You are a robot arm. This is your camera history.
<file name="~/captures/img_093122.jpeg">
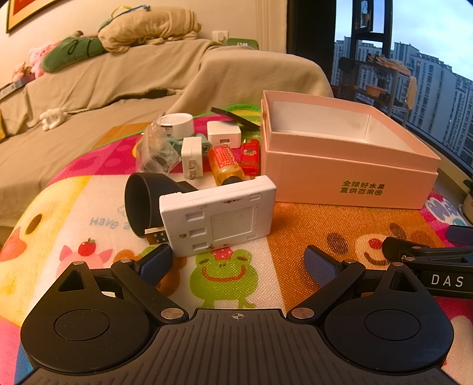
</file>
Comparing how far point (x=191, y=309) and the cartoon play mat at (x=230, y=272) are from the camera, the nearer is point (x=191, y=309).
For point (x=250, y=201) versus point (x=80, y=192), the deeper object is point (x=80, y=192).
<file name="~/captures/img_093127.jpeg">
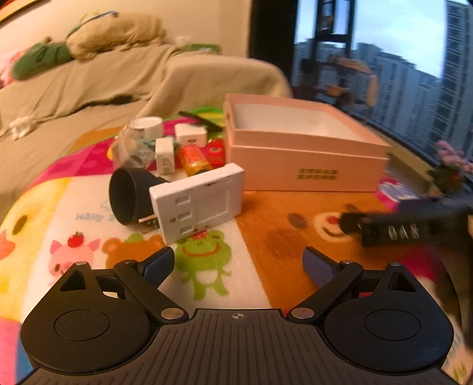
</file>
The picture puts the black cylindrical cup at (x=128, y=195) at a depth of 0.174 m.
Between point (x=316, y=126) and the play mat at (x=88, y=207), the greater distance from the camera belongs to point (x=316, y=126).
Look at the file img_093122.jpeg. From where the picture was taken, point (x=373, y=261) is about 0.150 m away.
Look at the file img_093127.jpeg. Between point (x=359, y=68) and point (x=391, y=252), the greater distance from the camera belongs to point (x=359, y=68).
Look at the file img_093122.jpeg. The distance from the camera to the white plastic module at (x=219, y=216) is 0.143 m.
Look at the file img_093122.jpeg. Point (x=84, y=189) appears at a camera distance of 0.214 m.
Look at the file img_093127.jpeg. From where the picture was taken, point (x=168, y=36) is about 0.965 m away.
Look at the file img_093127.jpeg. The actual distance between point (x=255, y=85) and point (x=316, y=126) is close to 0.173 m.
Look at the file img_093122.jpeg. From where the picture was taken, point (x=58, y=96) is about 0.798 m away.
